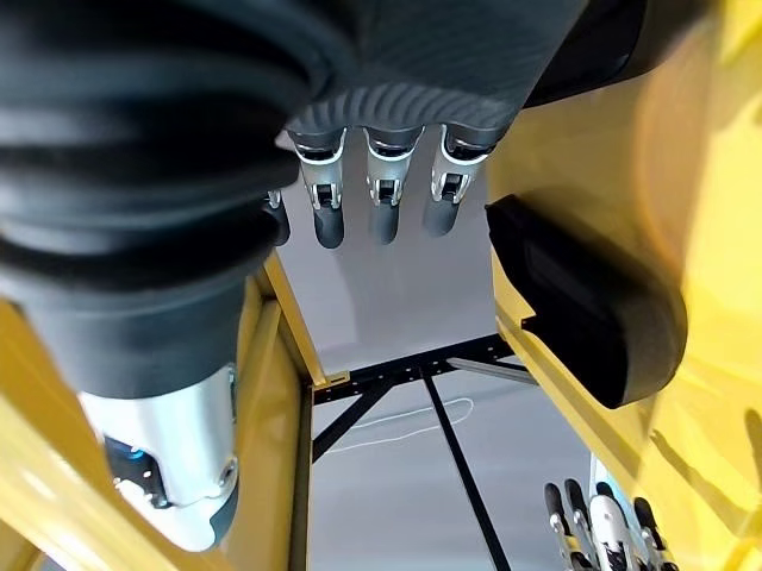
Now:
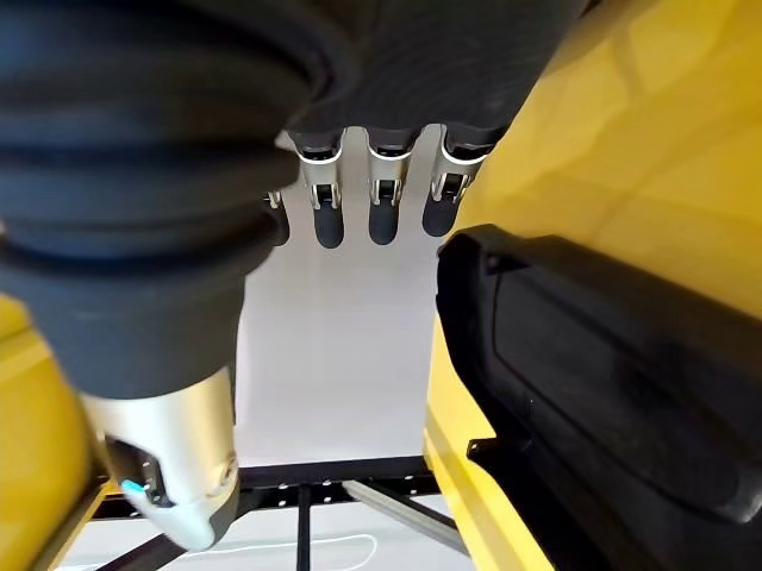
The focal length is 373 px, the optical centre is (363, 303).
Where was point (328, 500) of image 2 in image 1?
[439, 372]
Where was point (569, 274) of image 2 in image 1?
[561, 228]
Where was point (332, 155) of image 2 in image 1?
on the gripper
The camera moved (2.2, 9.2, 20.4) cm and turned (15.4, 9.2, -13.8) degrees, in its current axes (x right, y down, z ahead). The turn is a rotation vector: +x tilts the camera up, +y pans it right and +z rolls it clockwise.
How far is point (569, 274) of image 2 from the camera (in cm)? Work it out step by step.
In image 1: (561, 228)
Lens distortion: small
Corrected for the turn = (561, 228) rotated by (-15.4, -9.2, 13.8) degrees = (489, 369)
Shift in y = 369 - 274 = 95 px
Pixels from centre = 369 - 303 = 66 px
Depth = (focal length * move down - pixels from centre * move ahead) / shift = (373 * 9.2 - 66 * 20.4) / 95 = (3431.6 - 1346.4) / 95 = 2085.2 / 95 = 21.9 cm
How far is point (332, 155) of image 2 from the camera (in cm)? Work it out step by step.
In image 1: it moves with the camera, so can't triangulate
Depth by eye: about 14.9 cm
